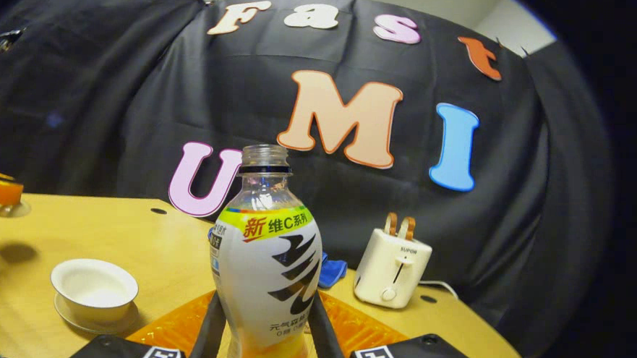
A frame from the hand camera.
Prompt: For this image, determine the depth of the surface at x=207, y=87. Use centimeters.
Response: Approximately 83.9 centimetres.

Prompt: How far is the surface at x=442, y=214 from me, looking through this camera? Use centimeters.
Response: Approximately 64.3 centimetres.

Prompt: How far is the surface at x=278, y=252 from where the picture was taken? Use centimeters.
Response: Approximately 10.0 centimetres.

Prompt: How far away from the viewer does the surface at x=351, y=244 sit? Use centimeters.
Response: Approximately 68.8 centimetres.

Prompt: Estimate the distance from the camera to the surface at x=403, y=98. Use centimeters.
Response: Approximately 71.8 centimetres.

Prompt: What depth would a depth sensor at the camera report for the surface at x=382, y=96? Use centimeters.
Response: Approximately 72.9 centimetres.

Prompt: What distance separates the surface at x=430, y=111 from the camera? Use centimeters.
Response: Approximately 69.6 centimetres.

